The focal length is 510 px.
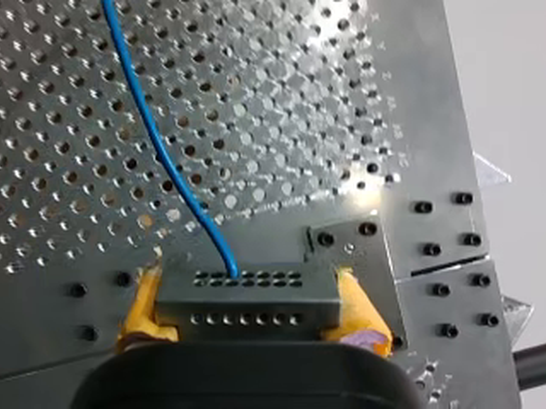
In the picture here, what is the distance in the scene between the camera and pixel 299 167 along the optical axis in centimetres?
35.6

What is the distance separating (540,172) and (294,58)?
0.709 ft

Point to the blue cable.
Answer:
(157, 145)

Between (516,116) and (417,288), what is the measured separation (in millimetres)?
157

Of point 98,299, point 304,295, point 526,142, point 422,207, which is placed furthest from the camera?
point 526,142

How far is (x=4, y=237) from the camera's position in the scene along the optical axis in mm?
329

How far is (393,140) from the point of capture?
364 millimetres

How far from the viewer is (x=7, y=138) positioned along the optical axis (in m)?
0.326

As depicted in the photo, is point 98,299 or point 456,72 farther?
point 456,72

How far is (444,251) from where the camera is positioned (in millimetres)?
371

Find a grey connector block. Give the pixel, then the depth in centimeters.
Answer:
(243, 295), 11.1 centimeters

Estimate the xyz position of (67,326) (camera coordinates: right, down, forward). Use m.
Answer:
(-0.137, 0.081, 0.334)

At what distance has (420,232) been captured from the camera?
36.8 cm

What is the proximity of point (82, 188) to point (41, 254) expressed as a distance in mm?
52

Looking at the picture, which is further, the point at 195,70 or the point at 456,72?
the point at 456,72

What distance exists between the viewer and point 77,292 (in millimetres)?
333

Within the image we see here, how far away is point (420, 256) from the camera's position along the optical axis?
1.210 feet

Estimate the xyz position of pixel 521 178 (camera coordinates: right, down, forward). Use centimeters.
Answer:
(19.1, -2.0, 41.3)

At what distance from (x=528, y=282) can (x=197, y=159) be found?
0.281 metres
